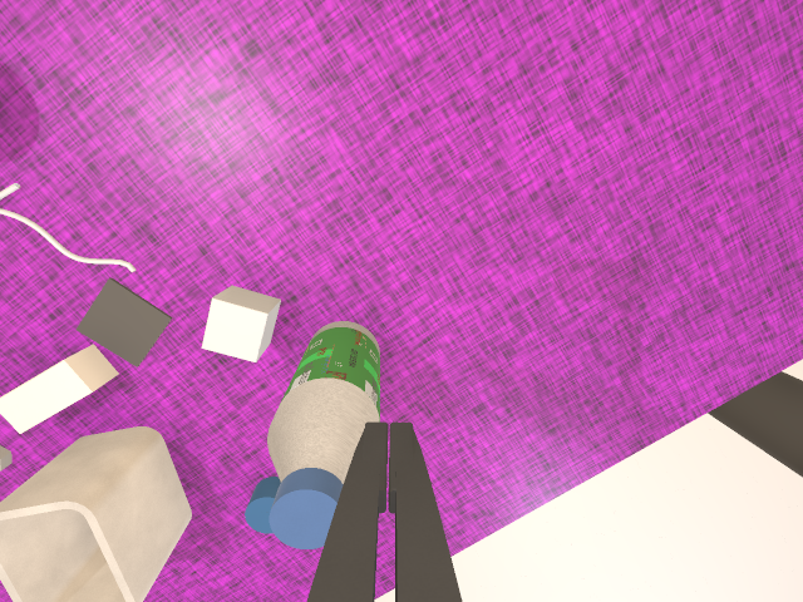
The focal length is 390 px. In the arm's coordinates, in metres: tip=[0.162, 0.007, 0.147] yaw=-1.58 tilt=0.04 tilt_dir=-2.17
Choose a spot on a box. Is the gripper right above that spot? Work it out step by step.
Box: at (57, 389)
Going straight down, the gripper lands at: (385, 316)
Gap right in the picture ~ -0.237 m
Gap up in the picture ~ -0.047 m
Picture right, in the arm's axes = (cos(yaw), sin(yaw)) = (cos(-1.58), sin(-1.58)) = (-0.009, -1.000)
Picture up, in the arm's axes = (-sin(yaw), cos(yaw)) = (1.000, -0.009)
Move = gap right * picture right + gap up * picture up = -0.237 * (-0.009, -1.000) + (-0.047) * (1.000, -0.009) = (-0.045, 0.237) m
Goal = tip + move = (0.162, 0.007) + (-0.045, 0.237) = (0.117, 0.244) m
Distance to move = sqrt((-0.045)**2 + 0.237**2) = 0.241 m
Lined up (within 0.02 m)? 0.241 >= 0.02, so no
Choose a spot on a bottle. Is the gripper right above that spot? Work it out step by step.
Bottle: at (321, 429)
Going straight down, the gripper lands at: (385, 316)
Gap right in the picture ~ -0.031 m
Gap up in the picture ~ -0.013 m
Picture right, in the arm's axes = (cos(yaw), sin(yaw)) = (cos(-1.58), sin(-1.58)) = (-0.009, -1.000)
Picture up, in the arm's axes = (-sin(yaw), cos(yaw)) = (1.000, -0.009)
Move = gap right * picture right + gap up * picture up = -0.031 * (-0.009, -1.000) + (-0.013) * (1.000, -0.009) = (-0.013, 0.031) m
Goal = tip + move = (0.162, 0.007) + (-0.013, 0.031) = (0.149, 0.038) m
Distance to move = sqrt((-0.013)**2 + 0.031**2) = 0.034 m
Lined up (within 0.02 m)? 0.034 >= 0.02, so no
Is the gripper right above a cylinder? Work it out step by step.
Cylinder: at (262, 504)
Going straight down, the gripper lands at: (385, 316)
Gap right in the picture ~ -0.100 m
Gap up in the picture ~ -0.158 m
Picture right, in the arm's axes = (cos(yaw), sin(yaw)) = (cos(-1.58), sin(-1.58)) = (-0.009, -1.000)
Picture up, in the arm's axes = (-sin(yaw), cos(yaw)) = (1.000, -0.009)
Move = gap right * picture right + gap up * picture up = -0.100 * (-0.009, -1.000) + (-0.158) * (1.000, -0.009) = (-0.157, 0.101) m
Goal = tip + move = (0.162, 0.007) + (-0.157, 0.101) = (0.005, 0.108) m
Distance to move = sqrt((-0.157)**2 + 0.101**2) = 0.187 m
Lined up (within 0.02 m)? 0.187 >= 0.02, so no
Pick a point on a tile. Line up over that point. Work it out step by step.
Tile: at (123, 322)
Going straight down, the gripper lands at: (385, 316)
Gap right in the picture ~ -0.202 m
Gap up in the picture ~ -0.006 m
Picture right, in the arm's axes = (cos(yaw), sin(yaw)) = (cos(-1.58), sin(-1.58)) = (-0.009, -1.000)
Picture up, in the arm's axes = (-sin(yaw), cos(yaw)) = (1.000, -0.009)
Move = gap right * picture right + gap up * picture up = -0.202 * (-0.009, -1.000) + (-0.006) * (1.000, -0.009) = (-0.004, 0.202) m
Goal = tip + move = (0.162, 0.007) + (-0.004, 0.202) = (0.158, 0.209) m
Distance to move = sqrt((-0.004)**2 + 0.202**2) = 0.202 m
Lined up before moving (within 0.02 m)? 0.202 >= 0.02, so no
